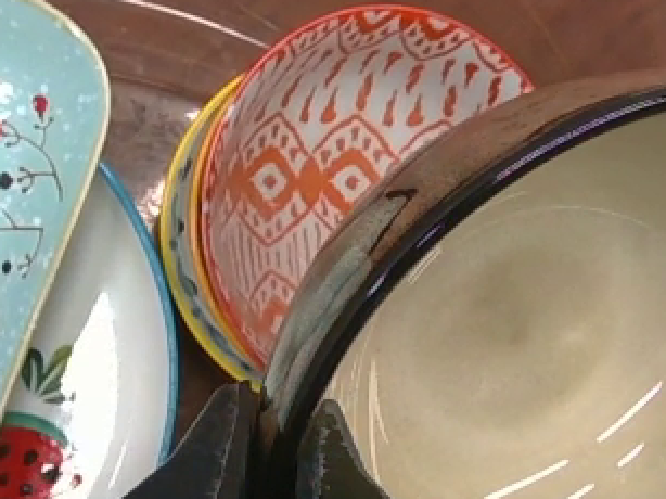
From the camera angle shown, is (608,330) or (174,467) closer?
(174,467)

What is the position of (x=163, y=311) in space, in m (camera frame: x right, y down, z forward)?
(-0.051, 0.019, 0.255)

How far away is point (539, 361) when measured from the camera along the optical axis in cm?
18.8

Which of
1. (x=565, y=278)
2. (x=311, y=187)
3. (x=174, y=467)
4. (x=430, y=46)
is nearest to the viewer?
(x=174, y=467)

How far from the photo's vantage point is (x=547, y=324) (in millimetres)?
187

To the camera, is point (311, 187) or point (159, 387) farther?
point (311, 187)

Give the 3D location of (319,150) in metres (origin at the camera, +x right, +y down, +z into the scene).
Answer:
(-0.004, -0.032, 0.276)

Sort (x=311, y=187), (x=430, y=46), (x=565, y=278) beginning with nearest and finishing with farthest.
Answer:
(x=565, y=278), (x=430, y=46), (x=311, y=187)

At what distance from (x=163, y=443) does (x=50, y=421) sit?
3.5 cm

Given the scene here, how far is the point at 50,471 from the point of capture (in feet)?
0.828

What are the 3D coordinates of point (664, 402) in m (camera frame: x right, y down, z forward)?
(0.074, 0.034, 0.188)

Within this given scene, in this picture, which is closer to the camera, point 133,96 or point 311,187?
point 311,187

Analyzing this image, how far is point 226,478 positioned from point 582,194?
10.3cm

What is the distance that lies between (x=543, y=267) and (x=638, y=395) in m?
0.038

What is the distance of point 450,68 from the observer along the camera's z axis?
260 millimetres

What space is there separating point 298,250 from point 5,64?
0.103m

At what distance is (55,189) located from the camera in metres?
0.232

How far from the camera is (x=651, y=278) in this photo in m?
0.184

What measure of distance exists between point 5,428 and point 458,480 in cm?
14.5

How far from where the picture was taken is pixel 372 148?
0.929ft

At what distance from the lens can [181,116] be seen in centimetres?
32.3

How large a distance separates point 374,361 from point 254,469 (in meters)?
0.055

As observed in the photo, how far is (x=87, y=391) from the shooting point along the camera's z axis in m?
0.256
